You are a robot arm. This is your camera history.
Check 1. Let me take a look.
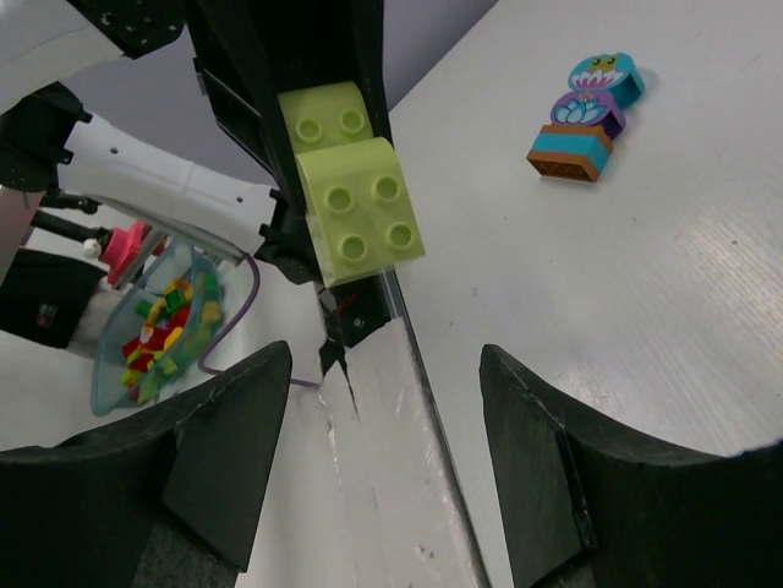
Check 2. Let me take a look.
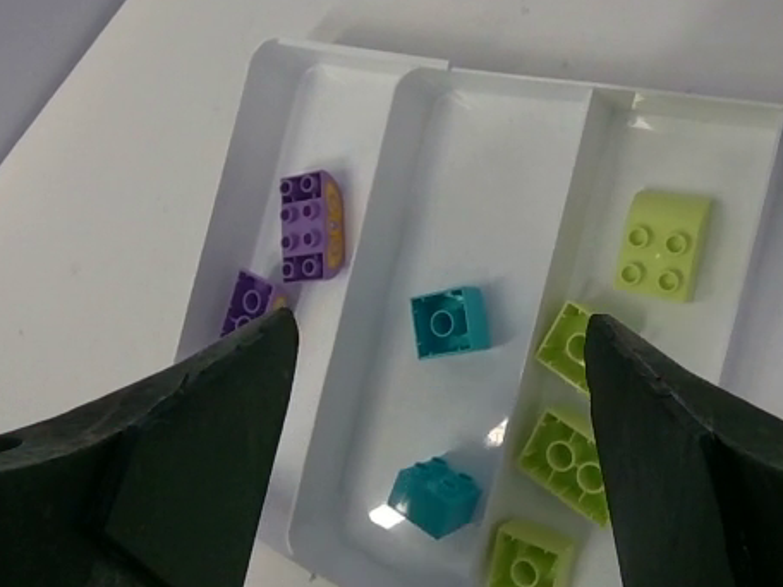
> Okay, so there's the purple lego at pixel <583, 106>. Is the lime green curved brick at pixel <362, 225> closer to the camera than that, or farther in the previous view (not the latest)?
closer
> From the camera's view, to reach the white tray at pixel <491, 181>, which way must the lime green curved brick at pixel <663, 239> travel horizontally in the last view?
left
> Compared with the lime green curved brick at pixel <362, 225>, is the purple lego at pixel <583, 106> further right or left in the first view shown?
right
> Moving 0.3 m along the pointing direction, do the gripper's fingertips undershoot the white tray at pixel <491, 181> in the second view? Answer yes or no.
no
